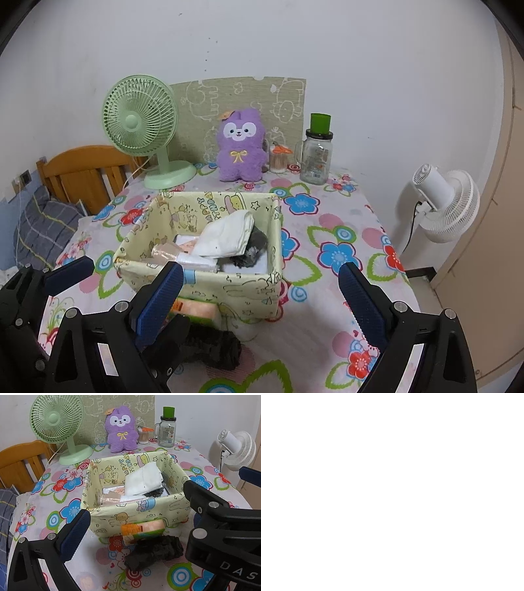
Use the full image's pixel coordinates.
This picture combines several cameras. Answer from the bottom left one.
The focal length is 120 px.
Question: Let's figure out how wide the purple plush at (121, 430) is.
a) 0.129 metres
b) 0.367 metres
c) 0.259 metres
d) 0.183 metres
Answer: a

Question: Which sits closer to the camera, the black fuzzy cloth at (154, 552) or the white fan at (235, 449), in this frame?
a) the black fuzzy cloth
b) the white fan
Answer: a

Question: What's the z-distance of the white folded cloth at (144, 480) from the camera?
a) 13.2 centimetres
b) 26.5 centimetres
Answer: b

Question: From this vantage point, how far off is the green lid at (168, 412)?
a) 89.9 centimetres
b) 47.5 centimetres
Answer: b

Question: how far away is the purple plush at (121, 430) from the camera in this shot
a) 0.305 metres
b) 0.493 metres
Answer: b

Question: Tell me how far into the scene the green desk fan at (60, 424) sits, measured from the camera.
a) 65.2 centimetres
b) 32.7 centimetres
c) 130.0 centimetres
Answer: b

